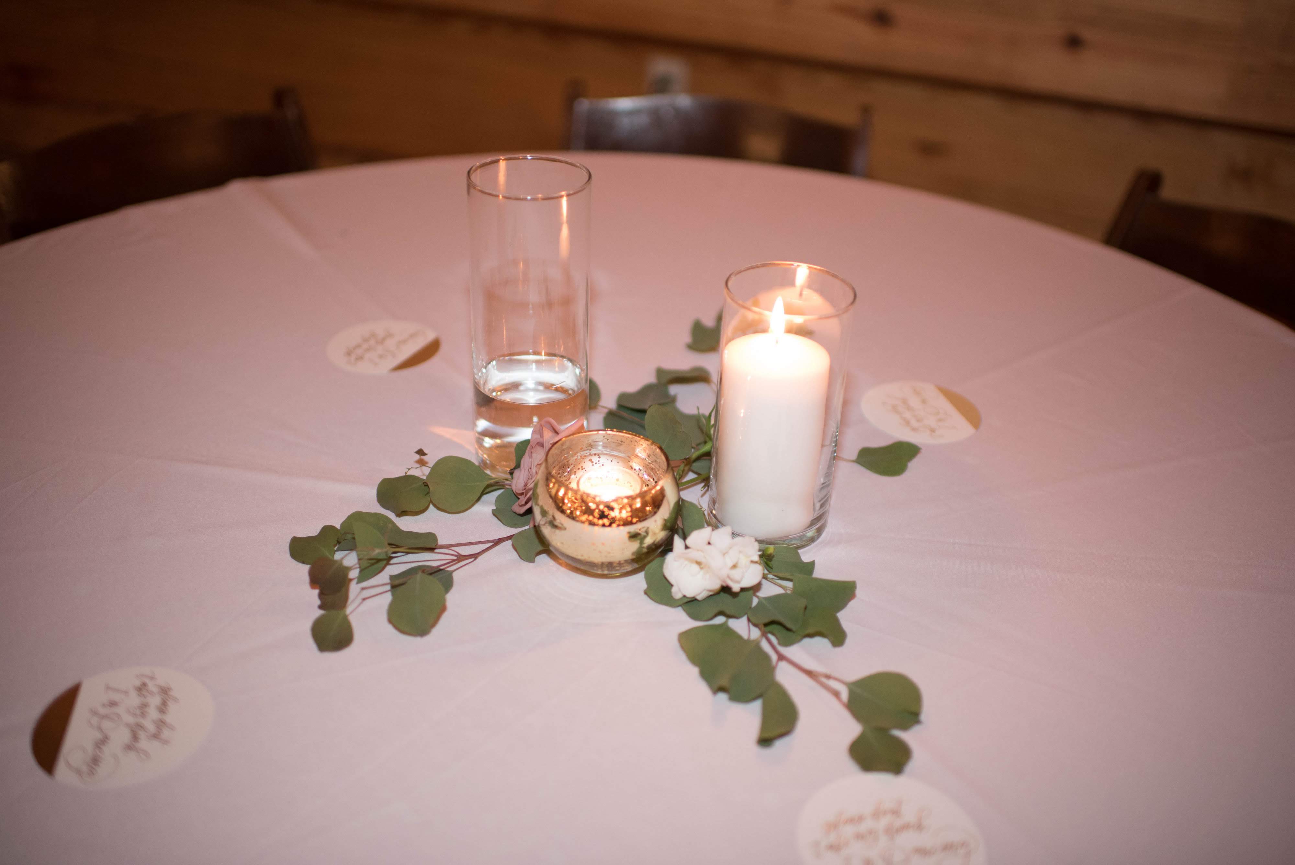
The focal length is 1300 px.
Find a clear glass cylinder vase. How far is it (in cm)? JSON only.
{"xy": [527, 298], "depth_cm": 99.1}
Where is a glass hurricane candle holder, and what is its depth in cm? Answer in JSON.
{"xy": [780, 399], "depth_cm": 84.6}
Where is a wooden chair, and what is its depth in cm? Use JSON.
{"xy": [715, 130], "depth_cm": 175.9}
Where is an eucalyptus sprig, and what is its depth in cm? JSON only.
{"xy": [779, 631], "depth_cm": 83.3}
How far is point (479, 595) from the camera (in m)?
0.866
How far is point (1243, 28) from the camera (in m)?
2.192
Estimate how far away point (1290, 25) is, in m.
2.159
